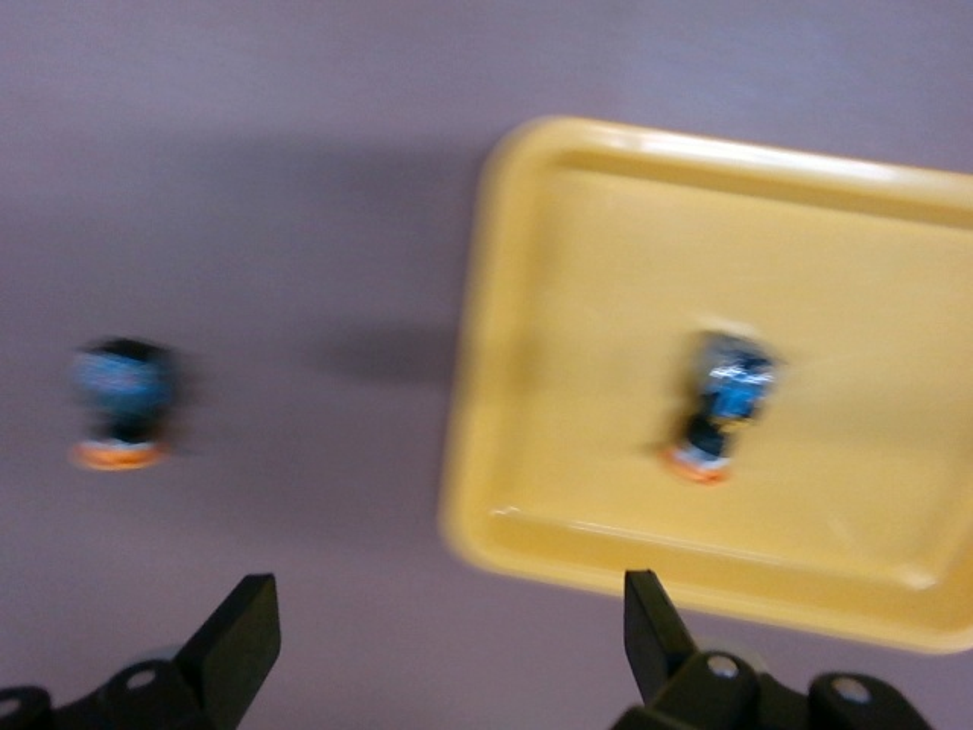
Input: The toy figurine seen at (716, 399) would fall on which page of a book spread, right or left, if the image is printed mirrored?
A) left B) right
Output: A) left
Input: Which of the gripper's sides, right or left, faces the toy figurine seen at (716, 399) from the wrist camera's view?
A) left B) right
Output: B) right
